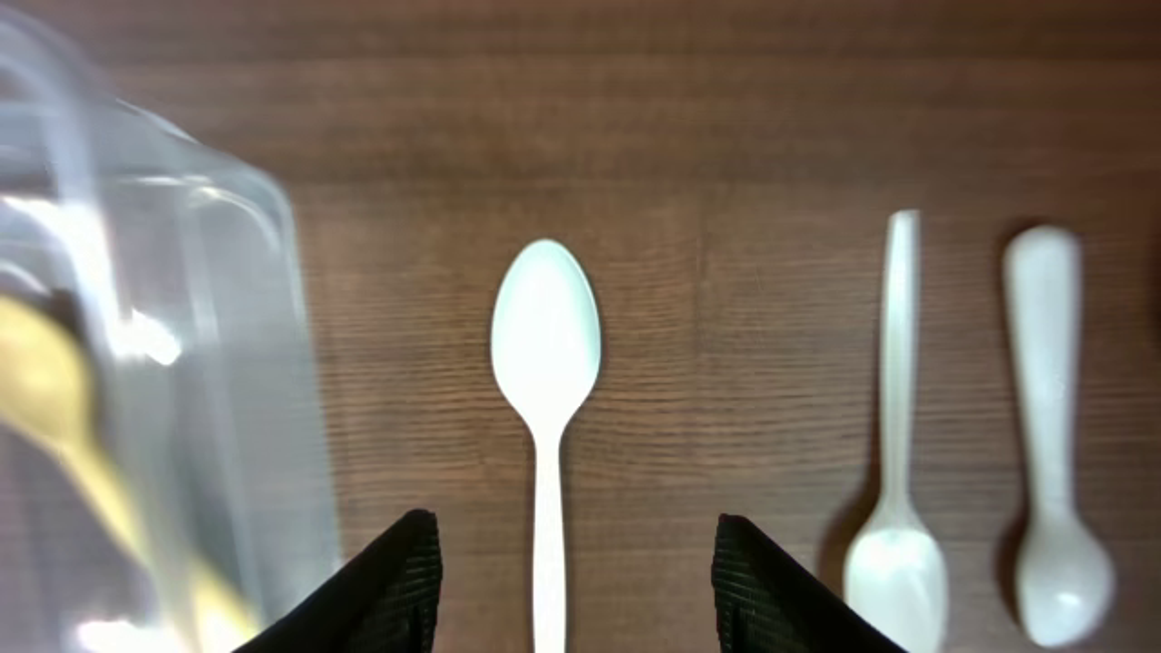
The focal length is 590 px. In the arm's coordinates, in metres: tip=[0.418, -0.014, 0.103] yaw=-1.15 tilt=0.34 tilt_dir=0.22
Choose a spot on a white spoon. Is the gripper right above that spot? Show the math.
White spoon: at (546, 323)
Spot straight below the gripper: (555, 395)
Gap right in the picture ≈ -0.003 m
Gap up in the picture ≈ 0.024 m
Picture right, in the arm's axes = (cos(yaw), sin(yaw)) = (cos(-1.15), sin(-1.15)) = (0.408, -0.913)
Picture up, in the arm's axes = (-sin(yaw), cos(yaw)) = (0.913, 0.408)
Move = gap right × picture right + gap up × picture up = -0.003 × (0.408, -0.913) + 0.024 × (0.913, 0.408) = (0.021, 0.013) m
Goal = tip + move = (0.418, -0.014) + (0.021, 0.013) = (0.439, -0.001) m
Length of the move = √(0.021² + 0.013²) = 0.025 m
Lined up (within 0.02 m)? 0.025 ≥ 0.02, so no
